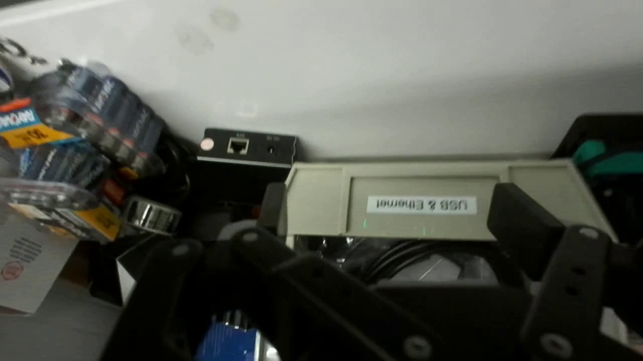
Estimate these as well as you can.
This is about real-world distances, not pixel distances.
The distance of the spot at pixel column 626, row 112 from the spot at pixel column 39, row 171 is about 40.0 centimeters.
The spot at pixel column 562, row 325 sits 7.2 centimeters from the camera.
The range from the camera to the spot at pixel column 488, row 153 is 30.0 centimeters.
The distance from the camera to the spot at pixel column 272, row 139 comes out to 30.6 centimeters.
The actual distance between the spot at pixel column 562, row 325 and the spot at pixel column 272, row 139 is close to 25.8 centimeters.
